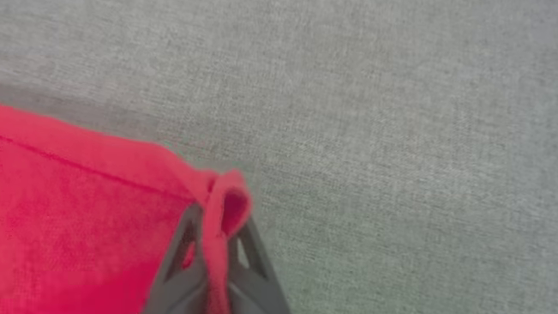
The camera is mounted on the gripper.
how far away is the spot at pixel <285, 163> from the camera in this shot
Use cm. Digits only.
19
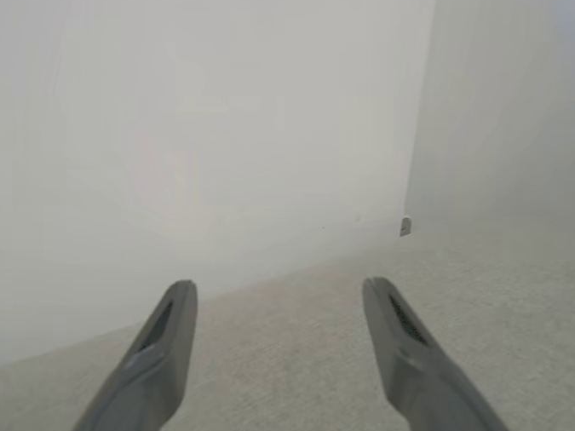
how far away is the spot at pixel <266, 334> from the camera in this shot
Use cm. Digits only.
28
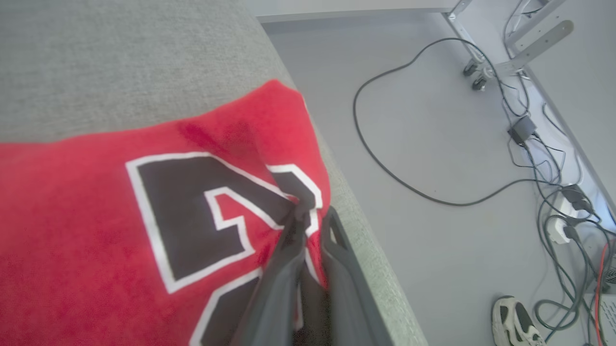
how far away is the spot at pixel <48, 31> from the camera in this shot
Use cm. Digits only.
16
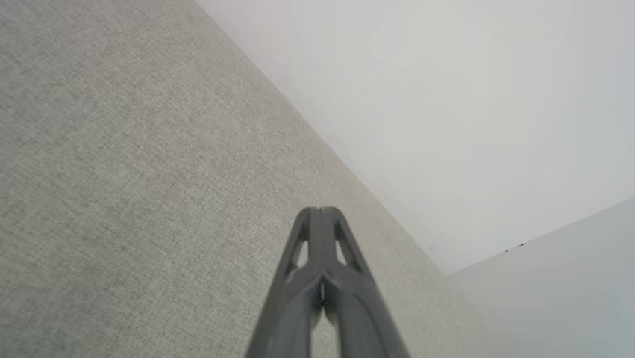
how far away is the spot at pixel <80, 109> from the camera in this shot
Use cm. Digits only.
20
